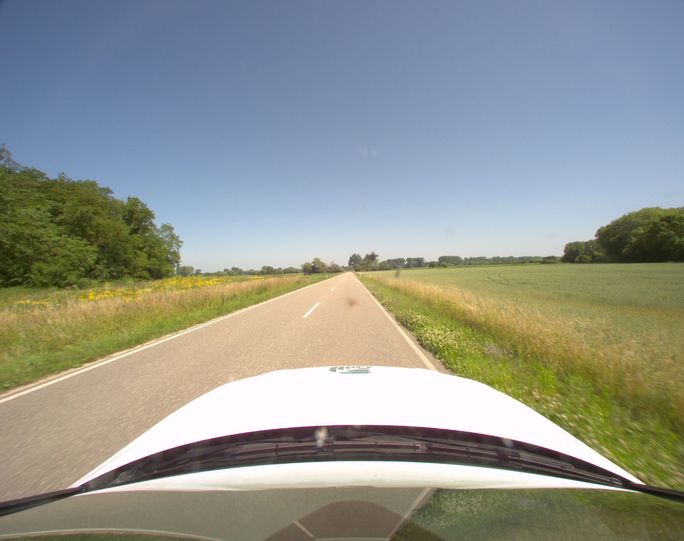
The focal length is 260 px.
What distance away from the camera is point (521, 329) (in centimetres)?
494

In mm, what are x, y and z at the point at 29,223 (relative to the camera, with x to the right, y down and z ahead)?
(-37727, -5310, 30433)

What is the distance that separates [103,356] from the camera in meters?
4.90

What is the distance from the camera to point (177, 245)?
7120 cm

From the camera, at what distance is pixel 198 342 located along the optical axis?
5.74m

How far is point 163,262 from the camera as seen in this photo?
68.6 meters

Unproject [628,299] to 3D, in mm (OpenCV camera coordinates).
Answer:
(15625, 1665, 14217)

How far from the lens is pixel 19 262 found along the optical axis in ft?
108

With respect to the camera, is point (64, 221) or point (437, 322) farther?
point (64, 221)

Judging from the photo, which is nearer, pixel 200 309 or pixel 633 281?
pixel 200 309

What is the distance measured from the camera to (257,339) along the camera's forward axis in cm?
576

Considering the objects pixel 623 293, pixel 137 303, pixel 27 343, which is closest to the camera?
pixel 27 343

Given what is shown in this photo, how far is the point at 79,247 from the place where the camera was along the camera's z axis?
35419 millimetres

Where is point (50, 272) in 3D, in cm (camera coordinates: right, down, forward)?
(-3798, 47, 3278)

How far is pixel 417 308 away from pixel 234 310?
7.15 m

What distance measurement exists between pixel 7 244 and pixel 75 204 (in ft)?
51.8

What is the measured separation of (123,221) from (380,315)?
56934 mm

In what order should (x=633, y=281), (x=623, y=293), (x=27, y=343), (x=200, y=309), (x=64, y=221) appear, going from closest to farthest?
(x=27, y=343), (x=200, y=309), (x=623, y=293), (x=633, y=281), (x=64, y=221)

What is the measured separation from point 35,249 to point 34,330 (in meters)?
41.0

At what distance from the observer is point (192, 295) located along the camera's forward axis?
46.2 feet

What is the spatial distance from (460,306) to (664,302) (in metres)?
13.2

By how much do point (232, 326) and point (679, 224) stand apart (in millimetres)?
112262

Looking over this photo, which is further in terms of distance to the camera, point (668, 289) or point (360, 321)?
point (668, 289)
